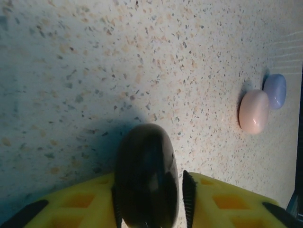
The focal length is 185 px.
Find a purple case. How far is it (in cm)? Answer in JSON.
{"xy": [275, 91], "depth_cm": 23.9}
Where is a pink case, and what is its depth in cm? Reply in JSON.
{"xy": [253, 112], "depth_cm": 18.6}
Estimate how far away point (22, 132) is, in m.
0.067
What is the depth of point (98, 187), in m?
0.071
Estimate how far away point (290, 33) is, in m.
0.341
